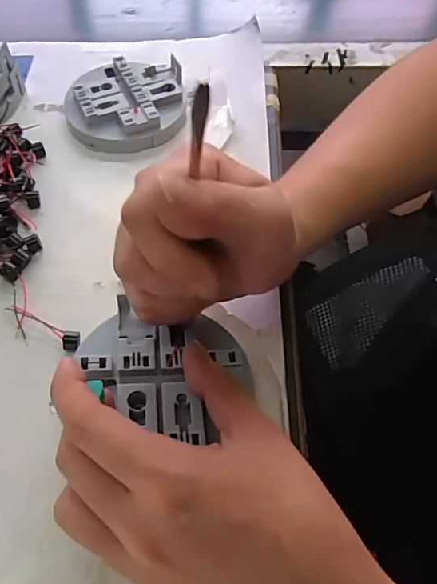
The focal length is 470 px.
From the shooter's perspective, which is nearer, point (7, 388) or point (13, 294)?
point (7, 388)

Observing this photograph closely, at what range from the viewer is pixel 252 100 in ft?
1.37

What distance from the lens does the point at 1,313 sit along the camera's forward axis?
289mm

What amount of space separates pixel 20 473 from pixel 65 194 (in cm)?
20.4

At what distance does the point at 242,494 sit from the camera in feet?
0.60

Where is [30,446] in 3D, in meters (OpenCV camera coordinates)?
(-0.106, 0.087, 0.253)

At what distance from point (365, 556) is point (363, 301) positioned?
0.950 ft

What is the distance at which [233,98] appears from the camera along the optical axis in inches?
16.24

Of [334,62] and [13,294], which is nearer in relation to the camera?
[13,294]

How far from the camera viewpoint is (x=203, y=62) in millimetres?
451

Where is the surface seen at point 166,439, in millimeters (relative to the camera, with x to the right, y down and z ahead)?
(-22, 60, 193)

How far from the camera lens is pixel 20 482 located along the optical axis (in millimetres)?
240

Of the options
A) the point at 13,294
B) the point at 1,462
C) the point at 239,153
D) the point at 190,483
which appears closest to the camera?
the point at 190,483

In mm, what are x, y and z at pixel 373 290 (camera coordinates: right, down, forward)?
(134, -2, 457)

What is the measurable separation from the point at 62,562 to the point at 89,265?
0.592 ft

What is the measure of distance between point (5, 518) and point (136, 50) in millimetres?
430

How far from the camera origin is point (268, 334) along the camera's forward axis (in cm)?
29.3

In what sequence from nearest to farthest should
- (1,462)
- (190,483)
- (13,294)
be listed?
1. (190,483)
2. (1,462)
3. (13,294)

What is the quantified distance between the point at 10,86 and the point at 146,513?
14.59 inches

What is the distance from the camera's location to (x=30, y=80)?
1.420 feet

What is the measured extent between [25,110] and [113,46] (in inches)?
4.78

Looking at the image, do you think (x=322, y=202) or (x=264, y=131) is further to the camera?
(x=264, y=131)

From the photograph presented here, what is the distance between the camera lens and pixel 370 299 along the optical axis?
454mm
